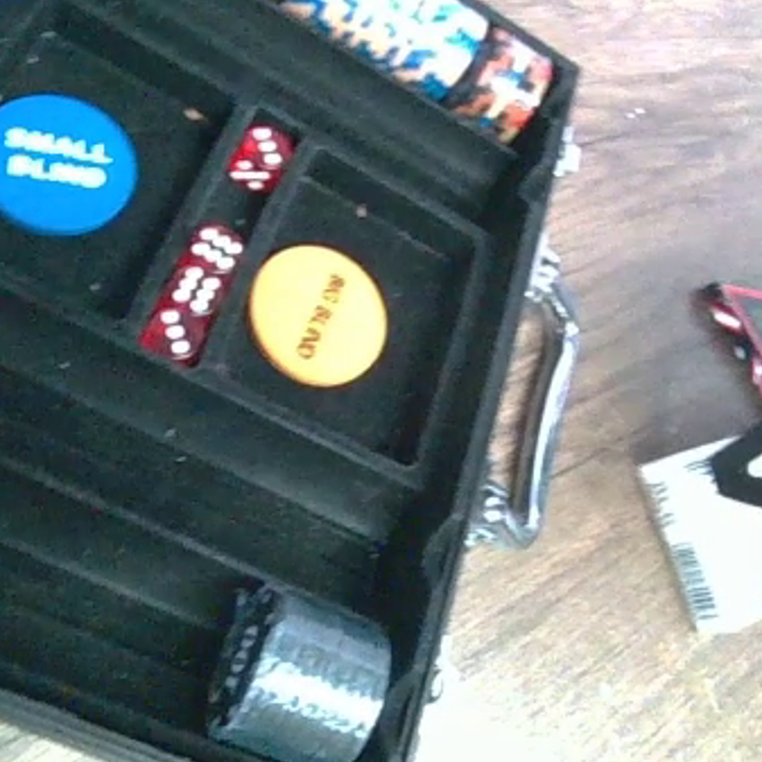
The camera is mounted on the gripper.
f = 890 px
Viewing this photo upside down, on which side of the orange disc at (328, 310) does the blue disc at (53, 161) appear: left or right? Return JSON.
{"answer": "right"}
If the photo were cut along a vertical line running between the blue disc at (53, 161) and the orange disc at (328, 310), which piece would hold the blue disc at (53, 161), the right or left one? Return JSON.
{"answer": "left"}
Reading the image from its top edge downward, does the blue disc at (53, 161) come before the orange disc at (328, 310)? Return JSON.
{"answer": "yes"}
